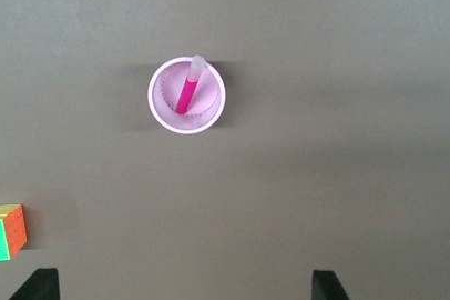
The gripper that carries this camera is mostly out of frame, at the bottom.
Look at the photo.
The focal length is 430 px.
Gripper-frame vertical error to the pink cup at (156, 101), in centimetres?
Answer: up: 6.9
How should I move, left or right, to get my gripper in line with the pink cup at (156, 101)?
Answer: left
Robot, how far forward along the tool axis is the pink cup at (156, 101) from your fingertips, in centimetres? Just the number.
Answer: 37.2
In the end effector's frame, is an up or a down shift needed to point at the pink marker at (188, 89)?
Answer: up
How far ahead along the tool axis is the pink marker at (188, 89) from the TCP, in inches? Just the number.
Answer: 14.6
